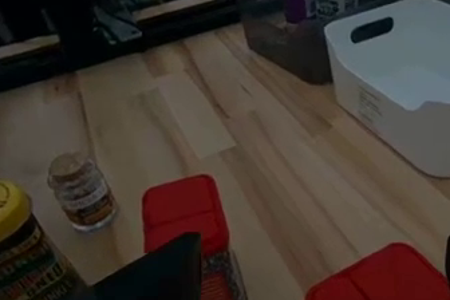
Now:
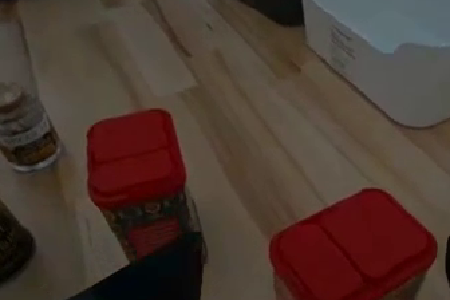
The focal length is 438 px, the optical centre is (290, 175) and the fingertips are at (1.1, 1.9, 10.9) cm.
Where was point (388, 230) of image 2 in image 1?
[414, 283]
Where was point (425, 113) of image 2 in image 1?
out of view
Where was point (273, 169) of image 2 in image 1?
[309, 224]
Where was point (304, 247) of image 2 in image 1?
[336, 299]
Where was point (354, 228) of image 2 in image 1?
[381, 281]
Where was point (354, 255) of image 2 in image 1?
out of view
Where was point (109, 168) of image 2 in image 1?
[162, 230]
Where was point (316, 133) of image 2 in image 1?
[348, 187]
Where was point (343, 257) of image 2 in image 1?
out of view
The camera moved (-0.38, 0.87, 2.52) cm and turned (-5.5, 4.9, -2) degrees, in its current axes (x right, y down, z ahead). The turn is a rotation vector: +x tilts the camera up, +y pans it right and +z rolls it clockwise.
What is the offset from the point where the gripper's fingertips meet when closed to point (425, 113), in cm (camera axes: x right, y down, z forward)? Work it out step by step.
In image 1: out of view, so can't triangulate
Depth ≈ 34.6 cm
Right of the camera = (x − centre x) × depth ÷ focal length = (425 − 290) × 34.6 ÷ 438 = 10.7 cm
Down from the camera = (y − centre y) × depth ÷ focal length = (113 − 175) × 34.6 ÷ 438 = -4.9 cm
From the fingertips = (right, down, depth) − fingertips = (10.7, -4.9, 34.6) − (1.1, 1.9, 10.9) = (9.6, -6.8, 23.7) cm
Between the fingers? no
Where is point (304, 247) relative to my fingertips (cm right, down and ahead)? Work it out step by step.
In image 1: (336, 299)
Lens distortion: small
Without the rotation = (336, 299) rotated by (5.5, -4.9, 2) degrees = (294, 255)
Disparity in x = 294 − 304 = -10 px
Pixels from centre = 294 − 290 = 4 px
Depth = (focal length × move right − pixels from centre × move ahead) ÷ disparity = (438 × (-0.38) − 4 × 2.52) ÷ (-10) = (-166.44 − 10.08) ÷ (-10) = -176.52 ÷ (-10) = 17.7 cm
Right of the camera = (x − centre x) × depth ÷ focal length = (304 − 290) × 17.7 ÷ 438 = 0.6 cm
Down from the camera = (y − centre y) × depth ÷ focal length = (247 − 175) × 17.7 ÷ 438 = 2.9 cm
From the fingertips = (right, down, depth) − fingertips = (0.6, 2.9, 17.7) − (1.1, 1.9, 10.9) = (-0.5, 1.0, 6.8) cm
Between the fingers? no
